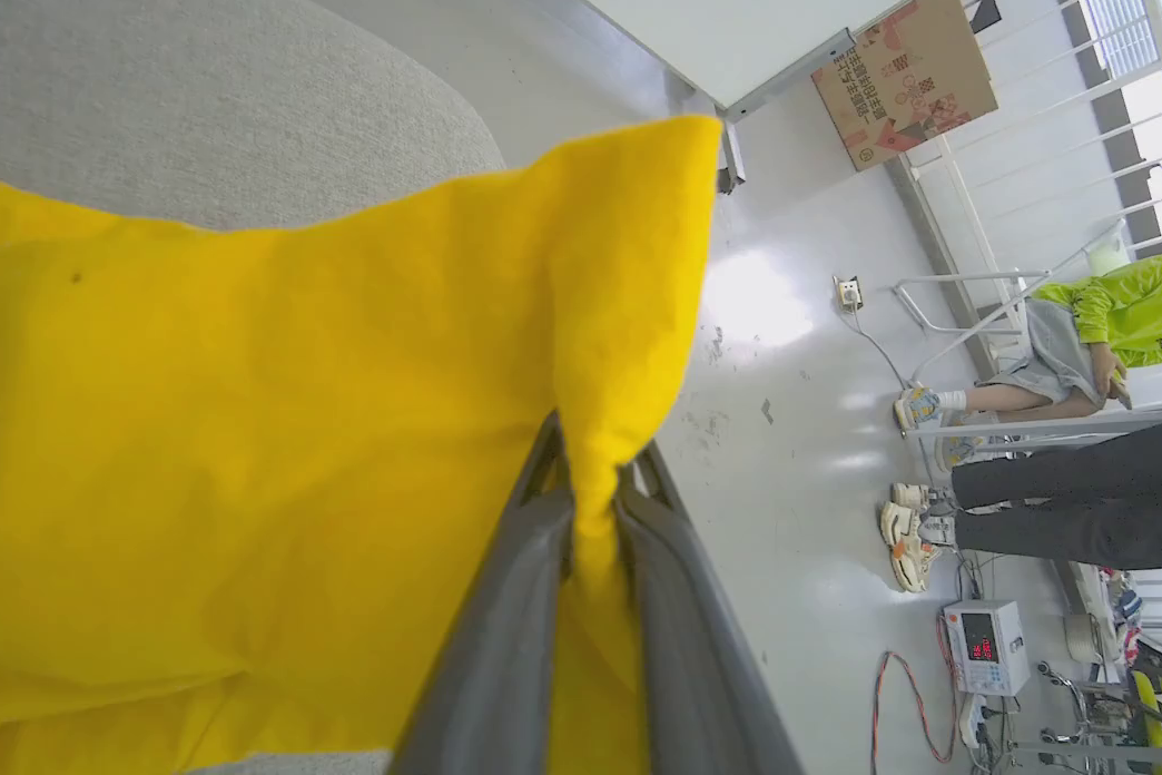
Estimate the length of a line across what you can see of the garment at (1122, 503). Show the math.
True span ≈ 31.6 cm
Edge pixels: (1118, 436), (1126, 568)
Span in pixels = √((1126 − 1118)² + (568 − 436)²) = 132 px
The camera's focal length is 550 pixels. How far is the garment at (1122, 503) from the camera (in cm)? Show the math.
Depth = focal length × true span / span in pixels = 550 × 31.6 / 132 = 131.7 cm
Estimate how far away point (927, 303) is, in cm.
236.1
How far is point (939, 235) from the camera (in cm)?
273.2
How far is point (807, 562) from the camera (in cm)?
120.9
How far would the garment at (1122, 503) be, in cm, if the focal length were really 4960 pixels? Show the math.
Depth = focal length × true span / span in pixels = 4960 × 31.6 / 132 = 1187.4 cm
